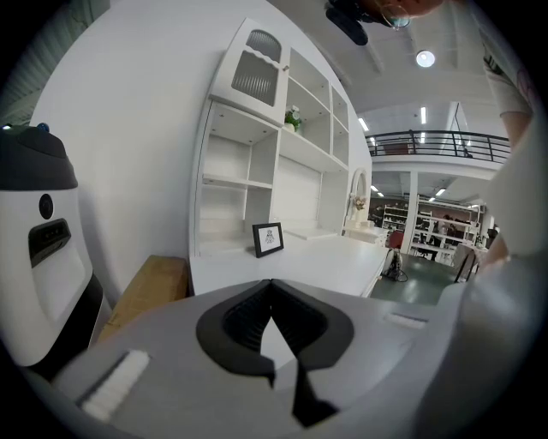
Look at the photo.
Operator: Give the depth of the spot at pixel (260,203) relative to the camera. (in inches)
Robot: 21.7 in.
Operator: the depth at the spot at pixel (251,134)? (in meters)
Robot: 0.507 m.
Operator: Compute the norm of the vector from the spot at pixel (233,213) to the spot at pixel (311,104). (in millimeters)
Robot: 791 mm.
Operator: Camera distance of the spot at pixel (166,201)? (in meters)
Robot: 0.470 m.
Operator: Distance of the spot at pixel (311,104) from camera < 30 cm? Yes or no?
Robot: No.
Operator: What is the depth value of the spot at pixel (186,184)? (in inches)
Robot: 20.1 in.
